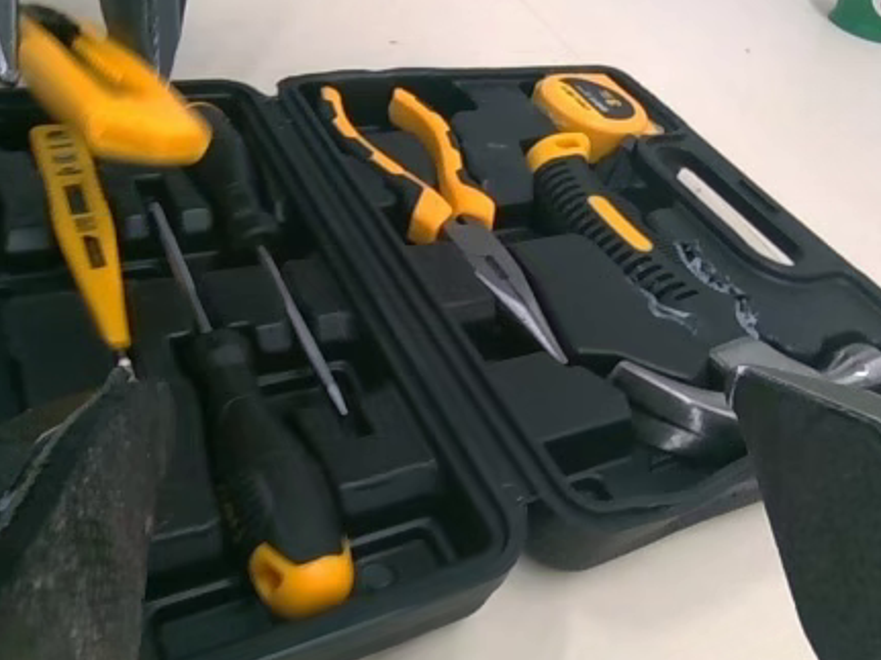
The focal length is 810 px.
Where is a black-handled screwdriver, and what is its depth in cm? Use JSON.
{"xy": [272, 493], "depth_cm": 18.3}
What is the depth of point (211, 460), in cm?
19.6
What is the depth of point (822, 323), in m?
0.28
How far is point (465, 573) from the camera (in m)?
0.18
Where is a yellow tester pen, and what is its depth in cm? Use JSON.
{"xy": [78, 207], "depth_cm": 24.6}
